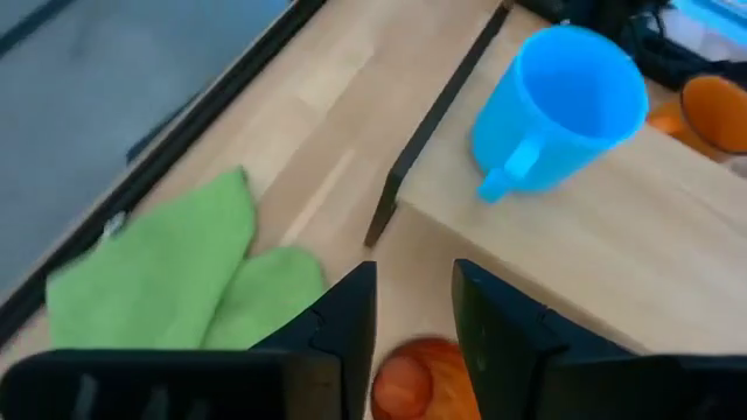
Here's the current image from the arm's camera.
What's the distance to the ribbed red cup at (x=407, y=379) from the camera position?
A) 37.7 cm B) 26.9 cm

A

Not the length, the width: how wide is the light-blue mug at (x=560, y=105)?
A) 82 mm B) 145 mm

A

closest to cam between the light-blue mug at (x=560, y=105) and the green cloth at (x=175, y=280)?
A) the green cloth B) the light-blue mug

B

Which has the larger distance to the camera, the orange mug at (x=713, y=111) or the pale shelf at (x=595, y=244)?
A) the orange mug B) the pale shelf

A

